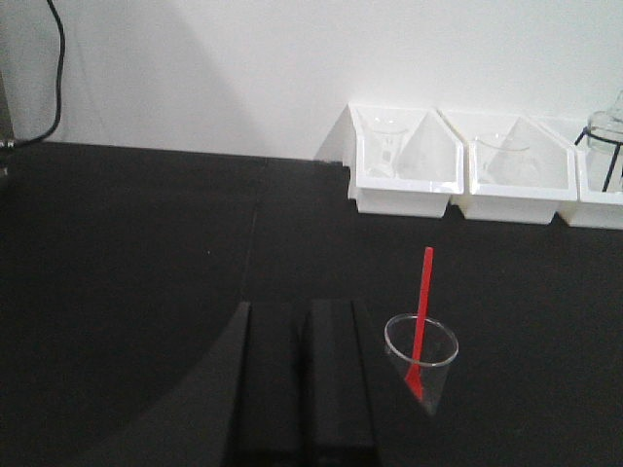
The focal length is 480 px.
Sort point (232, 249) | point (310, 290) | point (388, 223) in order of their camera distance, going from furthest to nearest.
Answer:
point (388, 223)
point (232, 249)
point (310, 290)

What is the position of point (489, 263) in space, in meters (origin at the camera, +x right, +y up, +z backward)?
(0.240, -0.066, -0.617)

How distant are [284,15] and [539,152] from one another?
0.46m

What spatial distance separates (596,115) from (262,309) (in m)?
0.77

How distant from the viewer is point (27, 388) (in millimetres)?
392

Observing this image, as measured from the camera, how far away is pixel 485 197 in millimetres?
695

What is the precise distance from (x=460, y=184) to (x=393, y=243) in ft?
0.44

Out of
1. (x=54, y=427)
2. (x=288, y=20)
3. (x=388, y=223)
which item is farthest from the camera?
(x=288, y=20)

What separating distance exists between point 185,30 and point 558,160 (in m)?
0.61

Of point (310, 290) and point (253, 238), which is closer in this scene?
point (310, 290)

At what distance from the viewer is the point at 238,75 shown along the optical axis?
0.82 m

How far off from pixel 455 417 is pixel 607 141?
1.716ft

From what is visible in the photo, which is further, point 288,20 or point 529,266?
point 288,20

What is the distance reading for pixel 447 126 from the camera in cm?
76.1

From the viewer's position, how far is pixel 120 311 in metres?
0.48

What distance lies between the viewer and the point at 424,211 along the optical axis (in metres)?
0.71

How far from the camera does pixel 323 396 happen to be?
0.08 metres

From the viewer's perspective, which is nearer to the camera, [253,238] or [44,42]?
[253,238]

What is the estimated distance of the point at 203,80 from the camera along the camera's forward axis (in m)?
0.83

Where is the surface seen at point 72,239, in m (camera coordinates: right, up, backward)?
(-0.280, -0.035, -0.595)

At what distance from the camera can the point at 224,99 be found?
844mm

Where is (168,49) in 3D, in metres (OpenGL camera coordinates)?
(-0.218, 0.270, -0.804)

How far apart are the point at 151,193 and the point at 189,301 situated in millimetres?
270
